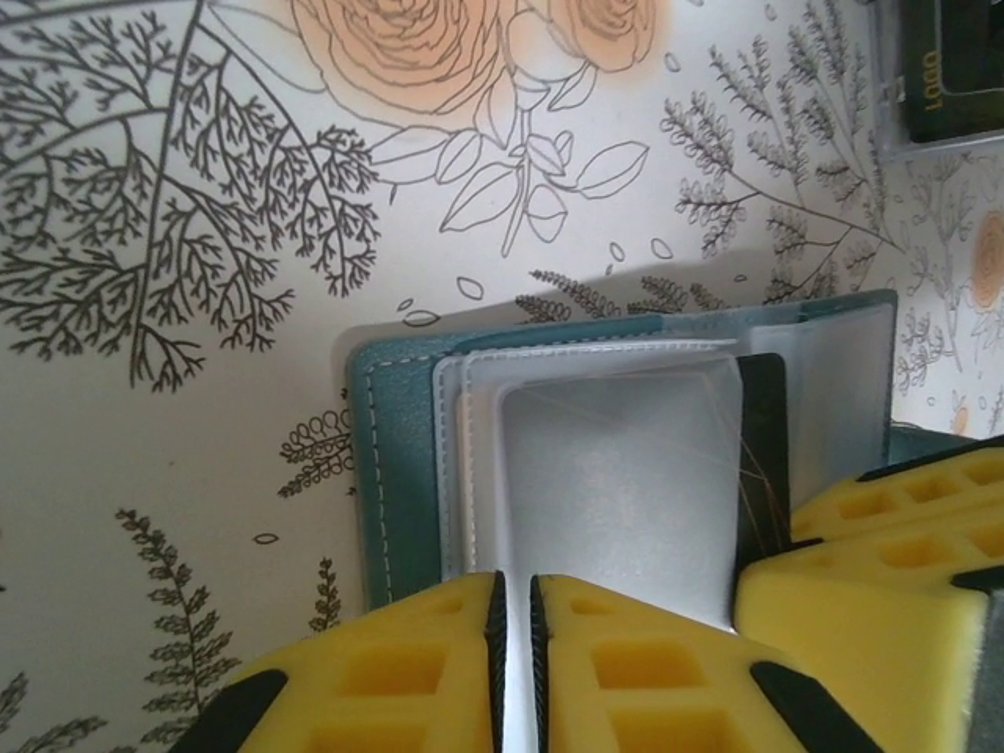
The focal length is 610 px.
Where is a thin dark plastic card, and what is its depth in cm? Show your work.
Position in the image: (761, 440)
Endpoints: (762, 558), (765, 354)
Size in the image = √((765 - 762)² + (558 - 354)²) = 204 px
True size ≈ 4.0 cm
Distance = focal length · true size / size in the image = 610 · 4.0 / 204 = 12.0 cm
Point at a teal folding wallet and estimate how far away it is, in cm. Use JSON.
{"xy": [392, 471], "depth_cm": 9.4}
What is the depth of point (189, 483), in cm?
8.0
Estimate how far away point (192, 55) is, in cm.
7.4
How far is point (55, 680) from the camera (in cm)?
7.4
